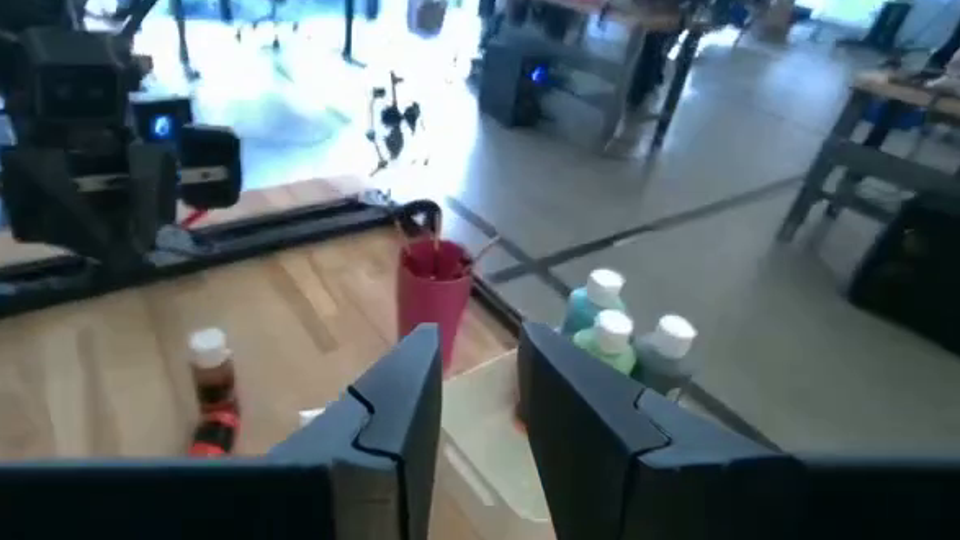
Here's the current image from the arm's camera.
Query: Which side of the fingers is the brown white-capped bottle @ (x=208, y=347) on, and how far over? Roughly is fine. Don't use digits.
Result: left: twenty centimetres
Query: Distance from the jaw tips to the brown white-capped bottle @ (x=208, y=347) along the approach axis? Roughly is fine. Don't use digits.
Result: twenty-eight centimetres
